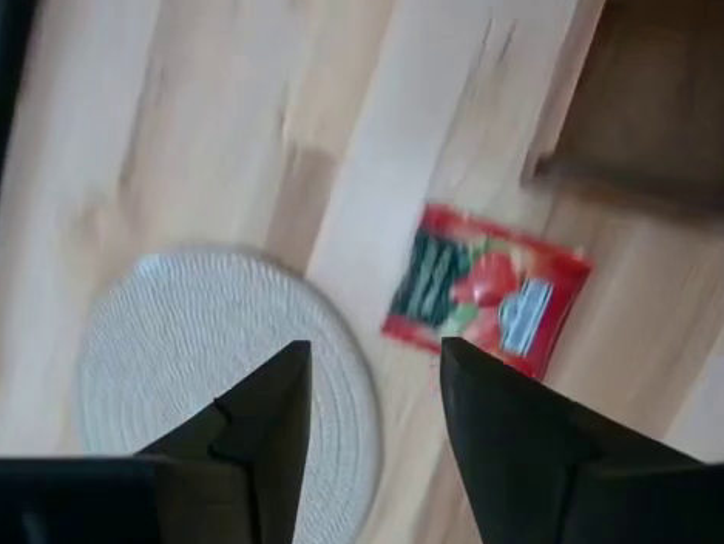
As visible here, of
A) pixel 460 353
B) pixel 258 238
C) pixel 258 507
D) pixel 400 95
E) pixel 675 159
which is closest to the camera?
pixel 258 507

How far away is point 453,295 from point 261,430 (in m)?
0.175

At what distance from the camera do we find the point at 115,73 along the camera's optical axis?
0.283 m

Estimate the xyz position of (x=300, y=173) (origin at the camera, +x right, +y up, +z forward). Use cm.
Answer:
(-3.2, 5.0, 25.4)

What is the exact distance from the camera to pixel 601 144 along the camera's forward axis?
20.9cm

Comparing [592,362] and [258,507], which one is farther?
[592,362]

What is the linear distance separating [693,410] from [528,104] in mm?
144

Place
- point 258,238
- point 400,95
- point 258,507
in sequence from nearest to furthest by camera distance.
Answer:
point 258,507 < point 400,95 < point 258,238

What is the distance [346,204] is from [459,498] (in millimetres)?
152

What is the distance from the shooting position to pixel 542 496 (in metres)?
0.066

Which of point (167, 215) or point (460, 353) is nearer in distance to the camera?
point (460, 353)

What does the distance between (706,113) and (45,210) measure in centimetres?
35.2

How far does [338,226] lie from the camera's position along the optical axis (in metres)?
0.249

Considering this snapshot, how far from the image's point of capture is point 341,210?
249mm

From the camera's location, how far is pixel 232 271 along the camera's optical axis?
261 millimetres

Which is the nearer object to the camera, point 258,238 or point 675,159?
point 675,159

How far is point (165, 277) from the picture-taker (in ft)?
0.898

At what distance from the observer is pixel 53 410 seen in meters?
0.318

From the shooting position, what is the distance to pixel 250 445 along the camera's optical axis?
0.203 ft

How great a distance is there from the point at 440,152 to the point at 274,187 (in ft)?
0.283

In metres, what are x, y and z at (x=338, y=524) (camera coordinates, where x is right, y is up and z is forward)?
(-0.012, -0.130, 0.254)

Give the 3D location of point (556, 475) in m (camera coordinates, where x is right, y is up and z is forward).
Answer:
(0.024, -0.025, 0.062)

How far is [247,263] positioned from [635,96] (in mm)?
188
